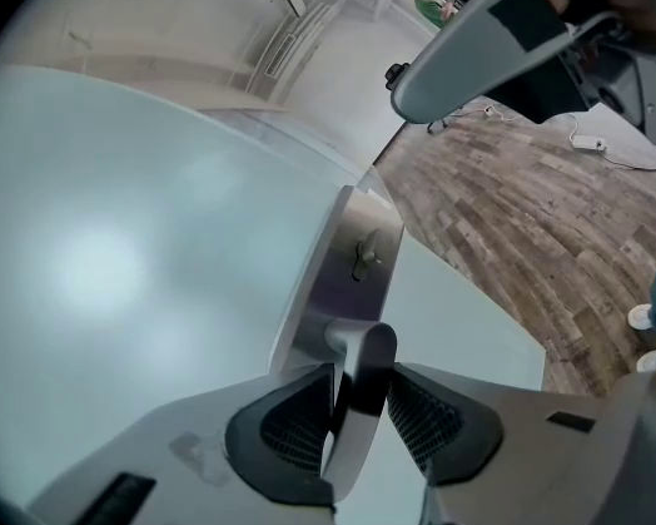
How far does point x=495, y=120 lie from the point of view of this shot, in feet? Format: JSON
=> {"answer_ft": 4.0}
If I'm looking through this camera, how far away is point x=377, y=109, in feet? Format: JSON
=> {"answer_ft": 11.2}
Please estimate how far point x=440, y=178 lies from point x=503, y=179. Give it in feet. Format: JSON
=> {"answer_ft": 2.6}
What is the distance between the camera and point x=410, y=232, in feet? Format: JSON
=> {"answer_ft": 5.9}
